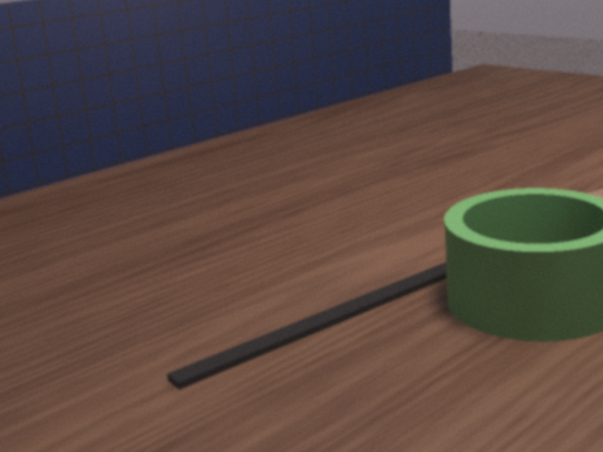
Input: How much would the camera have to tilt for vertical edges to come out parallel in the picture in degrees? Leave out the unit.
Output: 20
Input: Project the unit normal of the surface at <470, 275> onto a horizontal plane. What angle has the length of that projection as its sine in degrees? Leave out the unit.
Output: 90
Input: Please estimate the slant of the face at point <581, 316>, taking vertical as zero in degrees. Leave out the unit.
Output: 0
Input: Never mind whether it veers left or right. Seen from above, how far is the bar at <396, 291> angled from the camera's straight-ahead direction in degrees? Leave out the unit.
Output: 57
